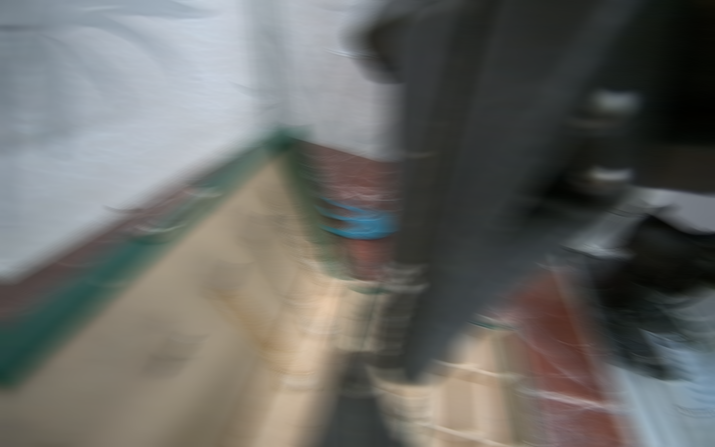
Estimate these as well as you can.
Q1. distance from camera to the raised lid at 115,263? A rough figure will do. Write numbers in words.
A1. Nine centimetres

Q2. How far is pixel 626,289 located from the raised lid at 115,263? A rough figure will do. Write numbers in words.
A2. Fifty-two centimetres

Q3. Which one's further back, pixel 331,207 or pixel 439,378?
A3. Pixel 331,207

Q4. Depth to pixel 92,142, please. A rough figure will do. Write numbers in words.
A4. Thirty-eight centimetres

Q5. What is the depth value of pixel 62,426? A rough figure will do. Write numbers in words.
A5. Eight centimetres

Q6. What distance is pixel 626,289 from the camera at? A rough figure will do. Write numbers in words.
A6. Thirty-four centimetres

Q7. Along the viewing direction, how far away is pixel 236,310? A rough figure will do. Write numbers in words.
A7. Fifteen centimetres

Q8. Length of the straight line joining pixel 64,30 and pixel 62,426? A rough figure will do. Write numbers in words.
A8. Forty-eight centimetres

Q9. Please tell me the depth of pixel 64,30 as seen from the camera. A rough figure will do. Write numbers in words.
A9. Thirty-three centimetres

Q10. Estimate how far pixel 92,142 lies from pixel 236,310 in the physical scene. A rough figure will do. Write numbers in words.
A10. Forty-three centimetres

